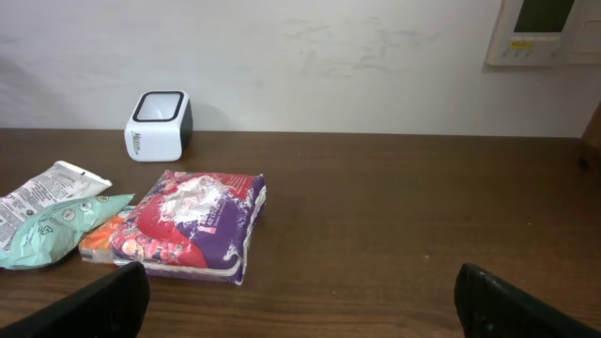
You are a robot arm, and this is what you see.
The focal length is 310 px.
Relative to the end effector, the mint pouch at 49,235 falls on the left.
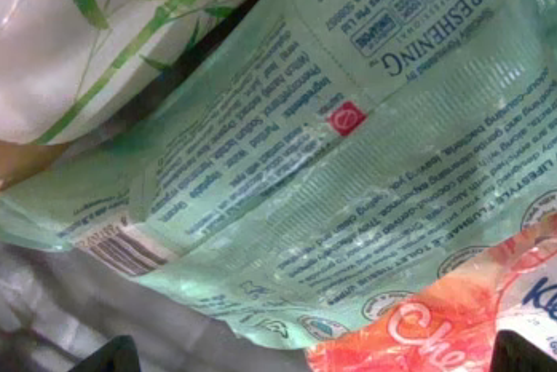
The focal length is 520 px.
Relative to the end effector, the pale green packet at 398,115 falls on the right.
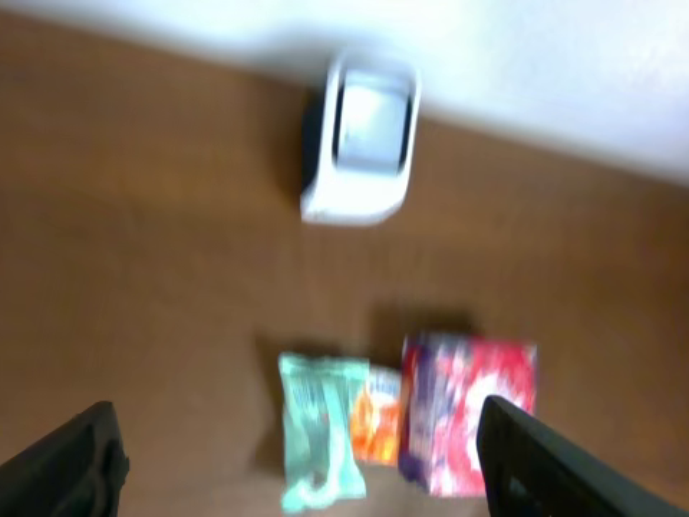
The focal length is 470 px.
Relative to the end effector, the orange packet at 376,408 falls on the right.
